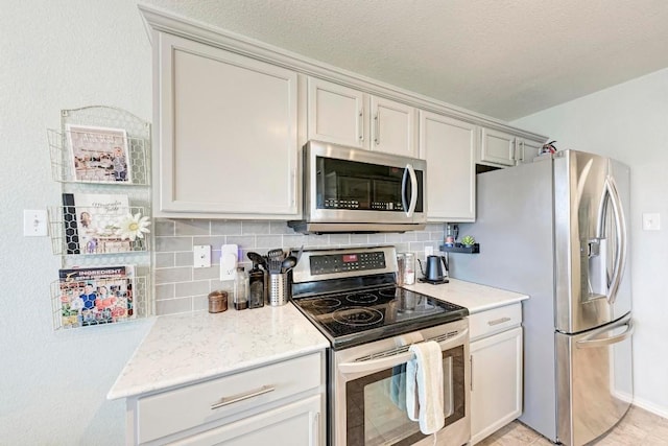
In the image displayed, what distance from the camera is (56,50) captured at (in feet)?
3.98

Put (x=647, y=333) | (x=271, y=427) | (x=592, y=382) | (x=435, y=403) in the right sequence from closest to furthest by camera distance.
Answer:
(x=271, y=427) → (x=435, y=403) → (x=592, y=382) → (x=647, y=333)

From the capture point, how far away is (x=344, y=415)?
1.02 metres

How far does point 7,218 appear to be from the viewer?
1.15 m

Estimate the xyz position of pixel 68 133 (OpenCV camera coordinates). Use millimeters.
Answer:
(-1231, -416, 1216)

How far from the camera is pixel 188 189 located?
1.14 meters

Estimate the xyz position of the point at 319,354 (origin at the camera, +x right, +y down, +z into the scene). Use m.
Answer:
(-0.06, 0.51, 1.03)

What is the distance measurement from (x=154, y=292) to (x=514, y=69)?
2559 millimetres

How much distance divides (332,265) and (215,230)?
713 millimetres

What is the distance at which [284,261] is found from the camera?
4.88 feet

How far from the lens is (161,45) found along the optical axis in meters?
1.07

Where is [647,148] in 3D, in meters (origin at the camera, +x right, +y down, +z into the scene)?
(2.23, -0.53, 1.86)

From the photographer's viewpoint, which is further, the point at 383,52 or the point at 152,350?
the point at 383,52

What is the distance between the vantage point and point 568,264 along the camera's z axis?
4.81 ft

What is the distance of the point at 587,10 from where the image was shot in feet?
4.18

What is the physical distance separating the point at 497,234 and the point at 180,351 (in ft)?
6.41

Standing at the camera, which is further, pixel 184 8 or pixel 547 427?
pixel 547 427

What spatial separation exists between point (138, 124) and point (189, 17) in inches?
24.1

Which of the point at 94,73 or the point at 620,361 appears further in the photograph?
the point at 620,361

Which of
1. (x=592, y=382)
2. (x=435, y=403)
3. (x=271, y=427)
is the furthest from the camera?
(x=592, y=382)

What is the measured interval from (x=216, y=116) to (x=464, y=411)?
1887mm

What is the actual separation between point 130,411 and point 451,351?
130cm

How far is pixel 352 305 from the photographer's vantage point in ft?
4.79
